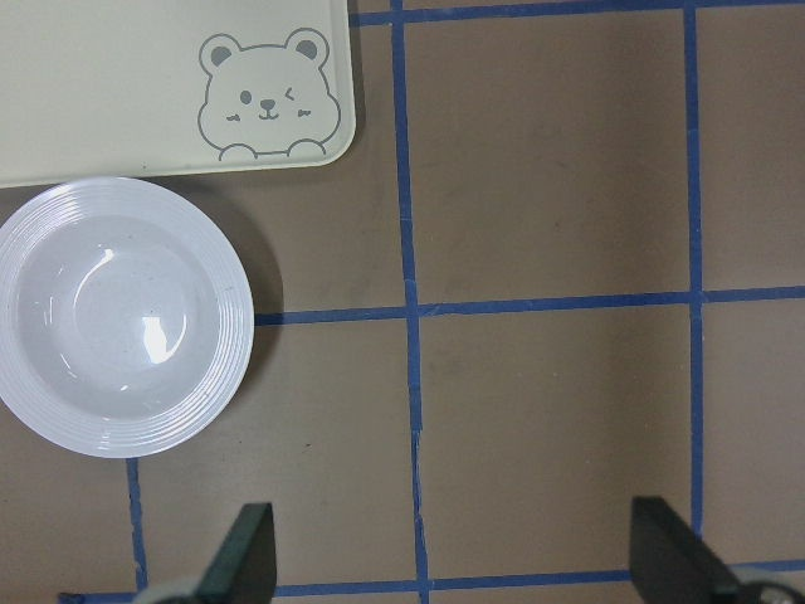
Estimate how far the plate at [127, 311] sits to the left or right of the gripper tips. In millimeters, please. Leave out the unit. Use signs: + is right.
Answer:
-244
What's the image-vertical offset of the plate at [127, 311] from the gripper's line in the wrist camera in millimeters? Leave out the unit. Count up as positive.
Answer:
+14
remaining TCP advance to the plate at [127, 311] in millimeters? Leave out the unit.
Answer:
330
